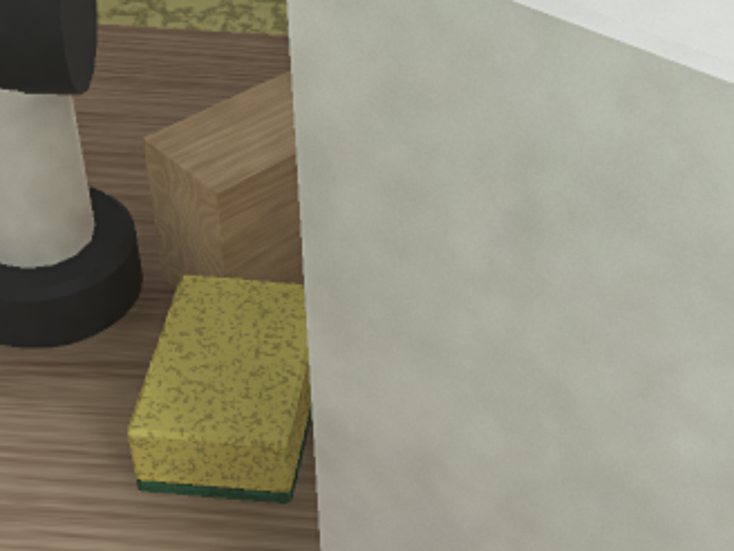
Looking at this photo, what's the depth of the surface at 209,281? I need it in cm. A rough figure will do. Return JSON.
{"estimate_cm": 68}
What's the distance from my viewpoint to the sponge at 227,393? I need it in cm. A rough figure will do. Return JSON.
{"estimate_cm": 62}
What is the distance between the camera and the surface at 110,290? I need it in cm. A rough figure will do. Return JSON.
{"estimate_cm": 69}
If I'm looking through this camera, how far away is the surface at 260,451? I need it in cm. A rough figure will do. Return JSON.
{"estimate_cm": 61}
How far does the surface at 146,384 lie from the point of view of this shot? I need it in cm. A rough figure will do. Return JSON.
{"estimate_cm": 63}
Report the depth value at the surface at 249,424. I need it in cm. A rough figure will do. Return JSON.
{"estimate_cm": 61}
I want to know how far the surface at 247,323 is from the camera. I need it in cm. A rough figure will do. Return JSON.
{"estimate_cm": 66}
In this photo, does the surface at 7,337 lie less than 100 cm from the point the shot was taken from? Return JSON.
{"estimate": true}
